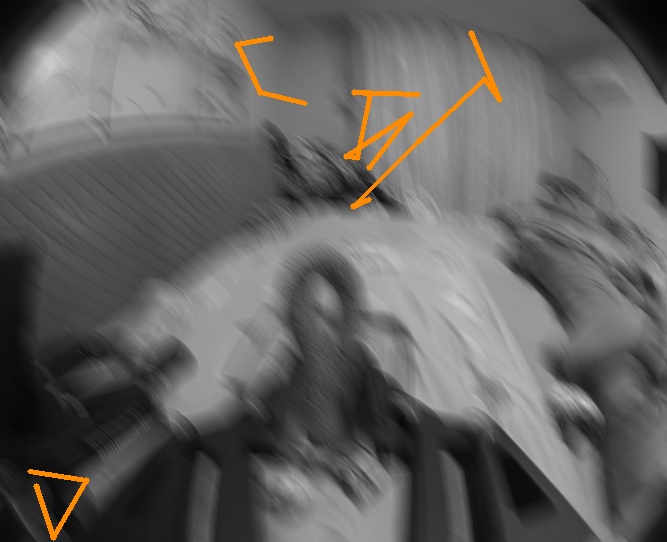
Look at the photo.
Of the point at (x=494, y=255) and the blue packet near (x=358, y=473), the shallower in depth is the blue packet near (x=358, y=473).
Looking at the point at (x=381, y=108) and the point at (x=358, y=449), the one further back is the point at (x=381, y=108).
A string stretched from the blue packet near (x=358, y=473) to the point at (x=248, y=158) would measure 160.4 centimeters.
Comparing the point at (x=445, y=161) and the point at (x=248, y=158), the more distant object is the point at (x=445, y=161).
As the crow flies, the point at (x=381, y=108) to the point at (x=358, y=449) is 268.9 centimeters.
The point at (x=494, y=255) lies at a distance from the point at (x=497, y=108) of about 222.9 centimeters.
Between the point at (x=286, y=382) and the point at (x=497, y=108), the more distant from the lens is the point at (x=497, y=108).
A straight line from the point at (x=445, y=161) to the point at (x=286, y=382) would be 272.9 centimeters long.
